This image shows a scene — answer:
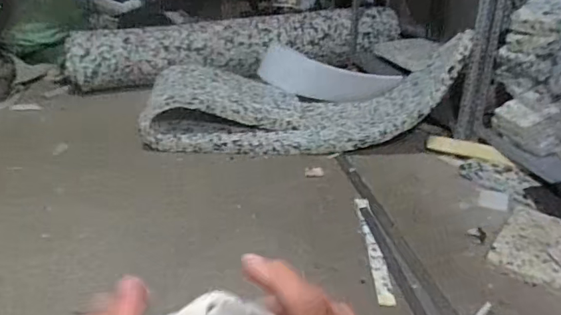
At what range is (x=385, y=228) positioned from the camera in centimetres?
139.7

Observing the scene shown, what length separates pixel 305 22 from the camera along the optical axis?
2.48 m

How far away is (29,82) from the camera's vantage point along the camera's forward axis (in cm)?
242.0

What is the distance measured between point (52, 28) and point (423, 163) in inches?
76.03

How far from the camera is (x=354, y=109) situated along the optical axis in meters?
2.03

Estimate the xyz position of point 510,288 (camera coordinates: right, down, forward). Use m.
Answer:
(0.538, 0.307, 1.143)

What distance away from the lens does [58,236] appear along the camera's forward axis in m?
1.32

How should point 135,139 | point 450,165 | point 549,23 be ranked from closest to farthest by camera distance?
point 549,23 < point 450,165 < point 135,139

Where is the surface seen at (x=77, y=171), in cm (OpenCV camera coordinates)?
(-72.1, 4.8, 173.8)

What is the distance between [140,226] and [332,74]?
3.946 ft

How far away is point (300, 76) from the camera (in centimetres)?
233.2

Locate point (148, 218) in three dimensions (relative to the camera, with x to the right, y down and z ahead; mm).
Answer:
(-403, 186, 1493)

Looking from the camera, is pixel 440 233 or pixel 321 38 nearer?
pixel 440 233

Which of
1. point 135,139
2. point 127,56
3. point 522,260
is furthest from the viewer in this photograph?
point 127,56

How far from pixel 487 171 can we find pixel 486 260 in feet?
1.45

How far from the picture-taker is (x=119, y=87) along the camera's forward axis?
2295 mm

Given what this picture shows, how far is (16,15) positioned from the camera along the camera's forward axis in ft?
7.79

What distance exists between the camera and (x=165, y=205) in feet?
5.09

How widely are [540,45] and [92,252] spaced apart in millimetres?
1365

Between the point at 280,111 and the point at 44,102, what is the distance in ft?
3.69

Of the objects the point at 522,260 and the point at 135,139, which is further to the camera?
the point at 135,139

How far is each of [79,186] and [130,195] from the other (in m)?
0.18

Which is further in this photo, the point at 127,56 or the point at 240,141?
the point at 127,56
